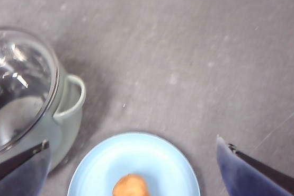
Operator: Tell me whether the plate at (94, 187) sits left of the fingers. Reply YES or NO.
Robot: YES.
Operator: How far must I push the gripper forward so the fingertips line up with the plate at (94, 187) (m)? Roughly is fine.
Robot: 0.20 m.
